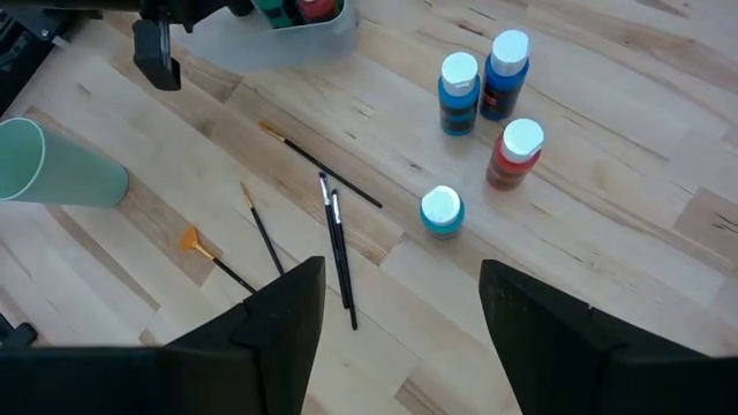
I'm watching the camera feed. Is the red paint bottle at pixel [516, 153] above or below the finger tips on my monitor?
In the image, the red paint bottle at pixel [516, 153] is above the finger tips.
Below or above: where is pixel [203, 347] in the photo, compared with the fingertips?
In the photo, pixel [203, 347] is below the fingertips.
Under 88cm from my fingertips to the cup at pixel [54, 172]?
yes
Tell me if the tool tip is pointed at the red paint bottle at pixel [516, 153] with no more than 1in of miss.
no
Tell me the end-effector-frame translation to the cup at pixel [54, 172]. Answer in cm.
The fingertips will meet the cup at pixel [54, 172] after a gripper-frame move of 31.6cm to the left, 3.6cm down and 25.0cm forward.
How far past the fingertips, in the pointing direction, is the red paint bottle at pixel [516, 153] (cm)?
The remaining forward travel before the fingers are even with the red paint bottle at pixel [516, 153] is 16.2cm.
